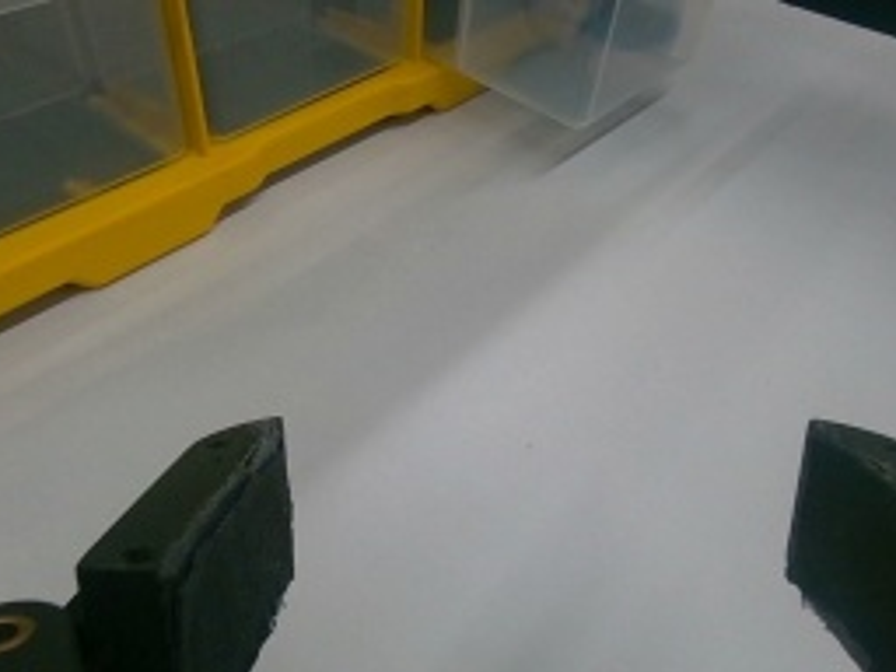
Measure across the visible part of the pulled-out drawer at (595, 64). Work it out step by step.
Physical span ~ 10.7 cm
Opposite edges: (456, 64), (670, 64)
Span in pixels = 670 - 456 = 214 px
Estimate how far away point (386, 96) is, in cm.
34.0
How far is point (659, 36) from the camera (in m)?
0.356
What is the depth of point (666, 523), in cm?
22.6
